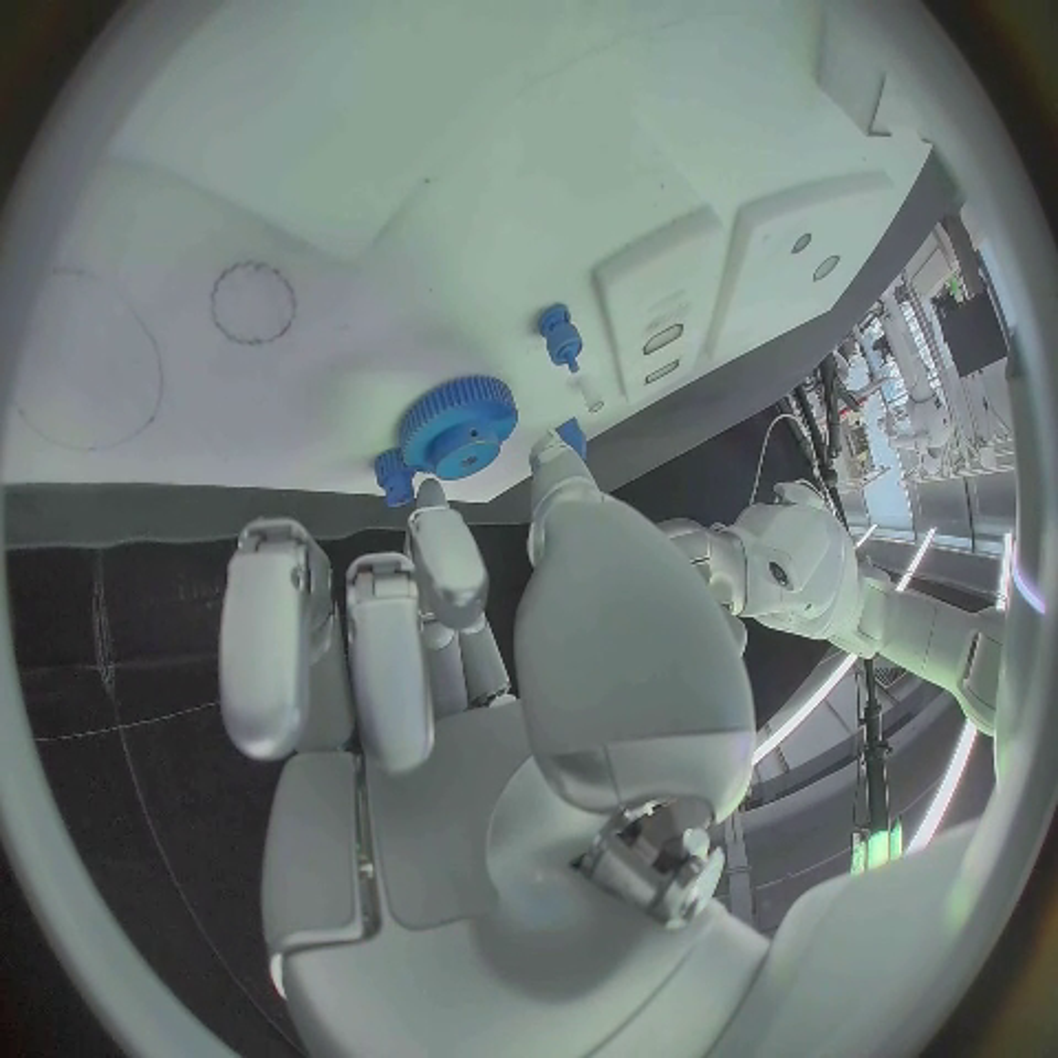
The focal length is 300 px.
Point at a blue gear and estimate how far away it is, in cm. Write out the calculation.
Location: (452, 430)
Opposite edges: (404, 456), (514, 401)
Span in pixels = √((514 − 404)² + (456 − 401)²) = 123 px
True span ≈ 5.7 cm
Depth = focal length × true span ÷ span in pixels = 300 × 5.7 ÷ 123 = 13.9 cm
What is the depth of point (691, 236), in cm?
7.9
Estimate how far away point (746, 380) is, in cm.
26.3
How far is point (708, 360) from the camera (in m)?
0.187
